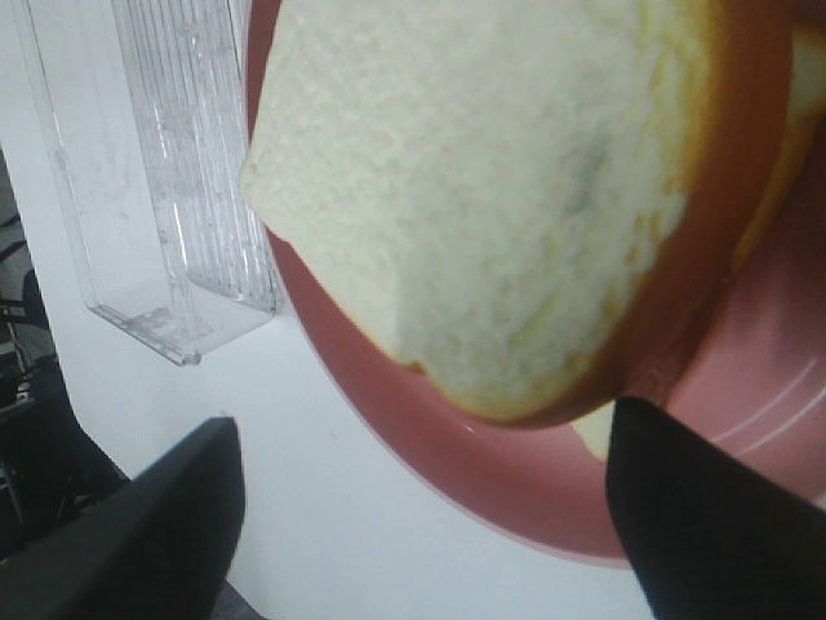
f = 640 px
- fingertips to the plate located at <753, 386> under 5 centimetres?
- no
